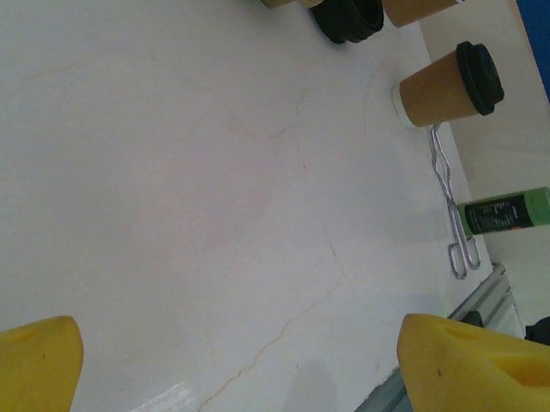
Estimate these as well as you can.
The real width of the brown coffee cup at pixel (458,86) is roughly 73 mm.
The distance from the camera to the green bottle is 501 mm.
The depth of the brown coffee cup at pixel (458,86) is 430 mm.
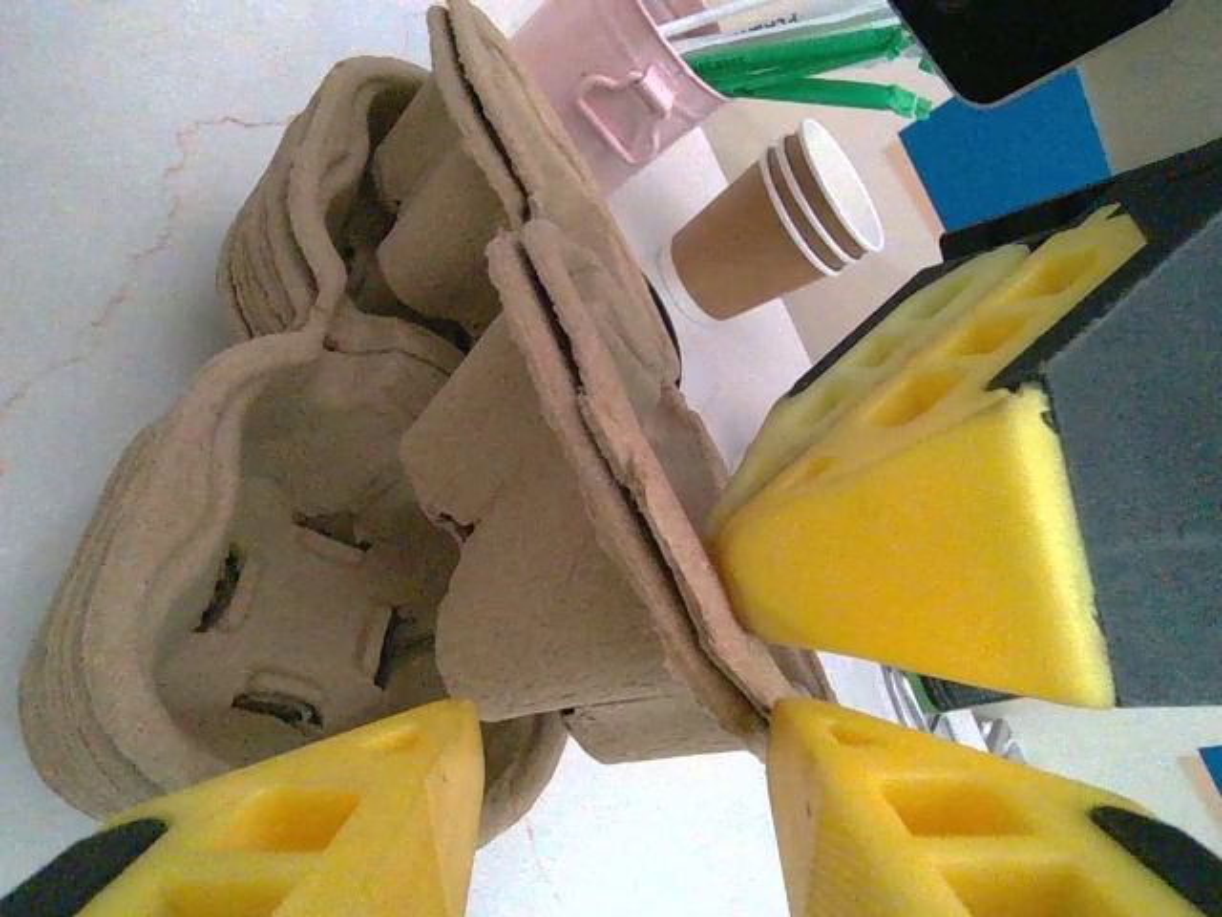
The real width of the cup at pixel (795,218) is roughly 71 mm.
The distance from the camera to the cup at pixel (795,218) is 415 mm.
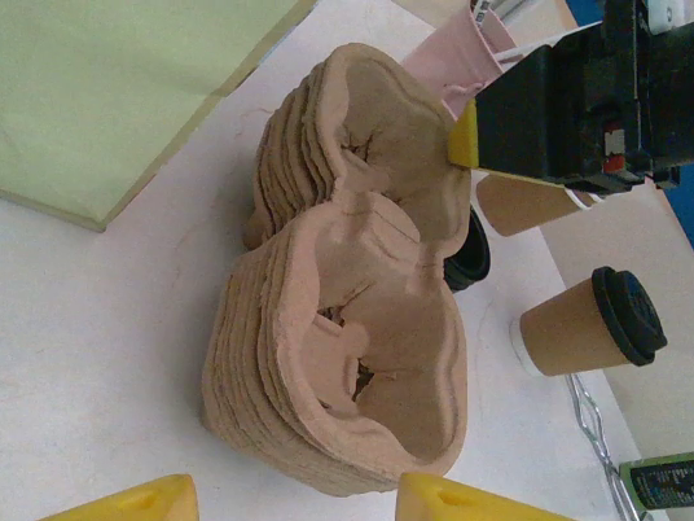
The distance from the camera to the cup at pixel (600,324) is 408 mm.
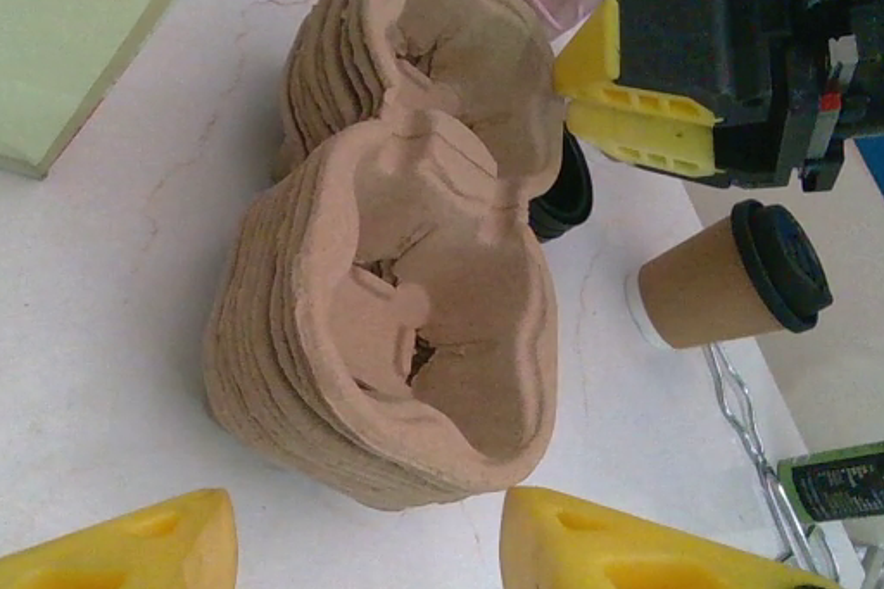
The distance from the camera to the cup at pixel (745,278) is 404 mm.
